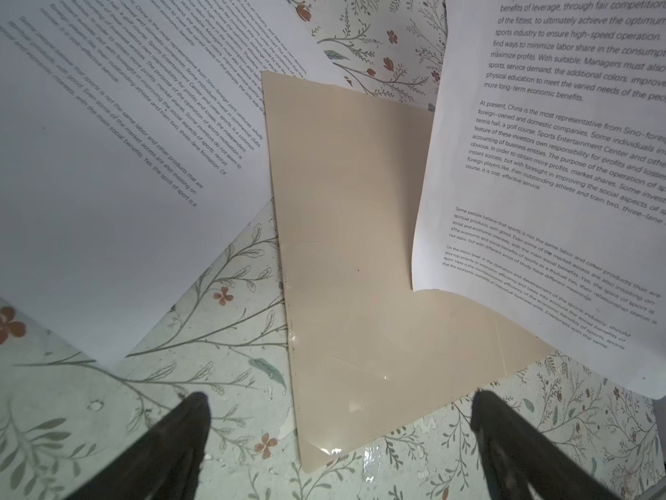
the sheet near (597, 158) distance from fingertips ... 19.2 cm
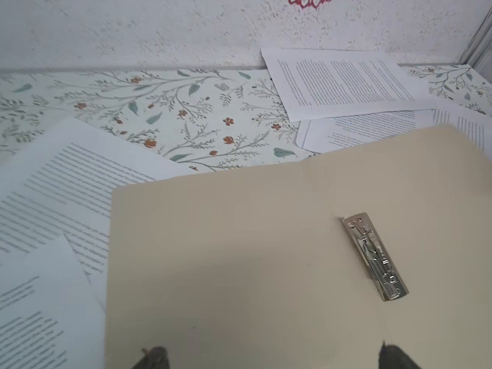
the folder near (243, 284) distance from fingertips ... 17.9 cm
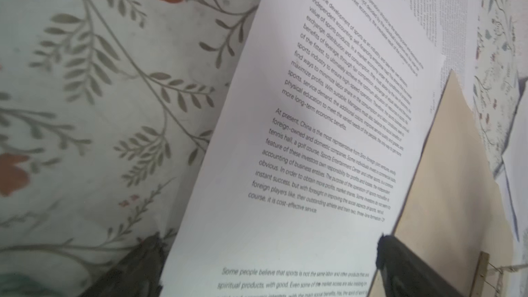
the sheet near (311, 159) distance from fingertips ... 6.0 cm
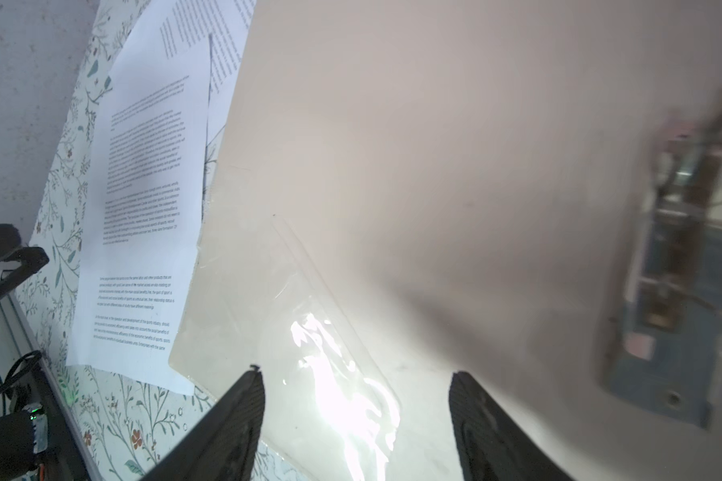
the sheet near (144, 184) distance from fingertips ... 30.1 cm
